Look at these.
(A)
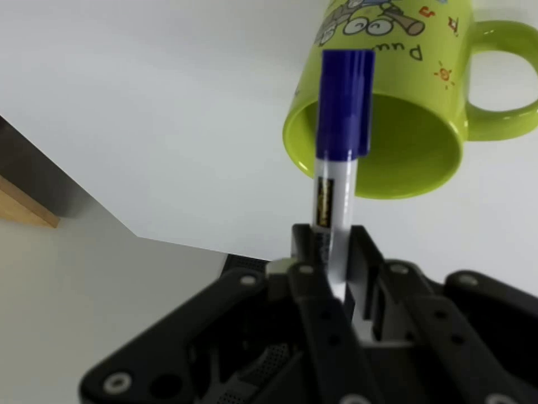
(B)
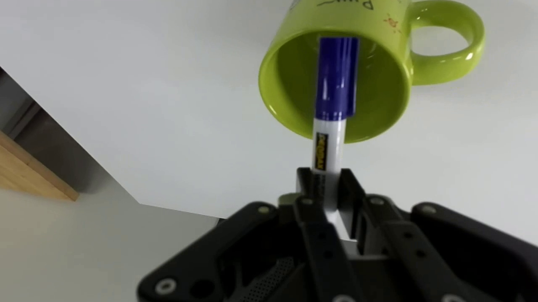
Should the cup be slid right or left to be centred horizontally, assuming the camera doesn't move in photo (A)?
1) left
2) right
1)
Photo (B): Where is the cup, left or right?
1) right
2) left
1)
